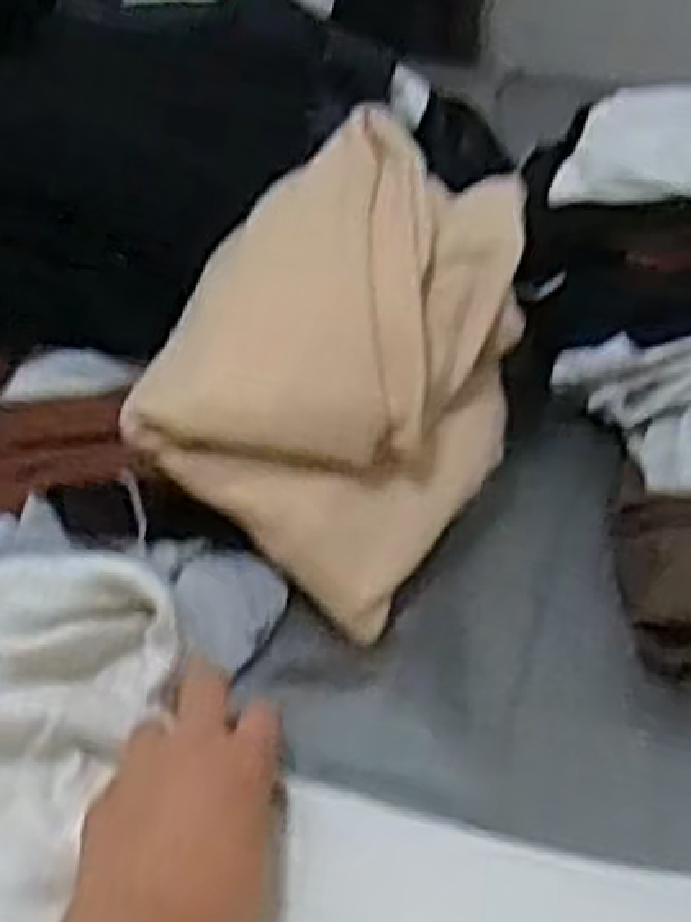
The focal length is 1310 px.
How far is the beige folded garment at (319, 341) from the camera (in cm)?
65.4
